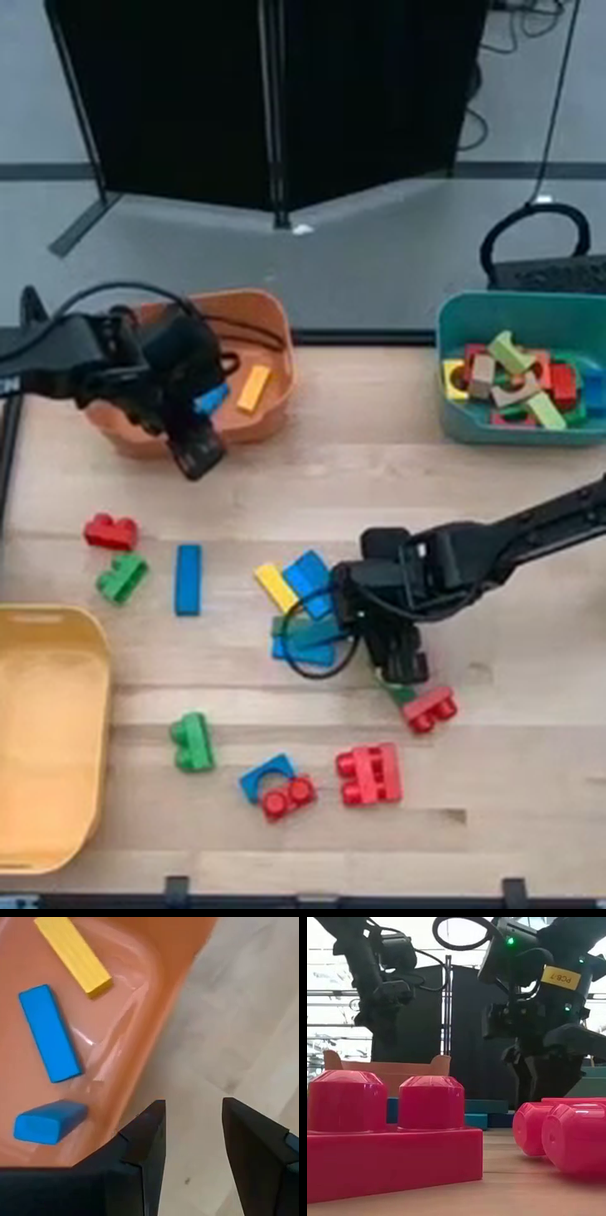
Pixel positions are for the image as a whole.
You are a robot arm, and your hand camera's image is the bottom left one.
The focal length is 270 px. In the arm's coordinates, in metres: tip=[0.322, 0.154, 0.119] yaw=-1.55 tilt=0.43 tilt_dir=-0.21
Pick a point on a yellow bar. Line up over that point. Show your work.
Yellow bar: at (75, 954)
Going straight down, the gripper lands at: (165, 1101)
Offset right in the picture ≈ -0.073 m
Offset up in the picture ≈ 0.117 m
Picture right, in the arm's axes = (cos(yaw), sin(yaw)) = (cos(-1.55), sin(-1.55)) = (0.021, -1.000)
Picture up, in the arm's axes = (-sin(yaw), cos(yaw)) = (1.000, 0.021)
Move = offset right × picture right + offset up × picture up = -0.073 × (0.021, -1.000) + 0.117 × (1.000, 0.021) = (0.115, 0.075) m
Target = tip + move = (0.322, 0.154) + (0.115, 0.075) = (0.437, 0.229) m
Distance to move = √(0.115² + 0.075²) = 0.137 m
Already lined up (within 0.02 m)? 0.137 ≥ 0.02, so no
